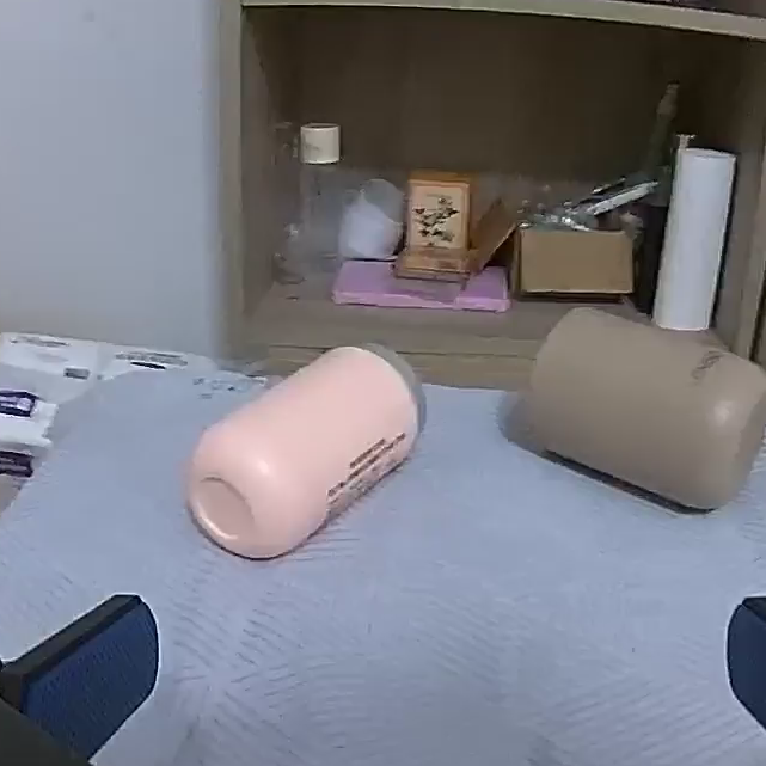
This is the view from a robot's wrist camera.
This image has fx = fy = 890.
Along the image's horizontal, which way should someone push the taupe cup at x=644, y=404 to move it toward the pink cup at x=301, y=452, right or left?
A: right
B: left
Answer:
B
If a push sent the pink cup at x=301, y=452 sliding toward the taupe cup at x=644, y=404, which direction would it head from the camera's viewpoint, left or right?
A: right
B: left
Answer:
A
